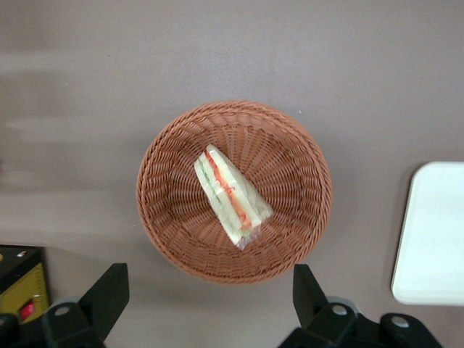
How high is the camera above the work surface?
The camera is at 454 mm.
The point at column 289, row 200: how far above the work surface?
It's 15 mm up.
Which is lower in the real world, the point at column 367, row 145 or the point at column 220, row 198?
It's the point at column 367, row 145.
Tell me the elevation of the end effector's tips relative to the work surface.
The tips are 311 mm up.
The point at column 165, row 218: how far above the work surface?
It's 25 mm up.
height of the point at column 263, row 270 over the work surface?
Its height is 47 mm.
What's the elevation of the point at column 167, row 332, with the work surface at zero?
Its height is 0 mm.
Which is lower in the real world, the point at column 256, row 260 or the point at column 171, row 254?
The point at column 256, row 260 is lower.
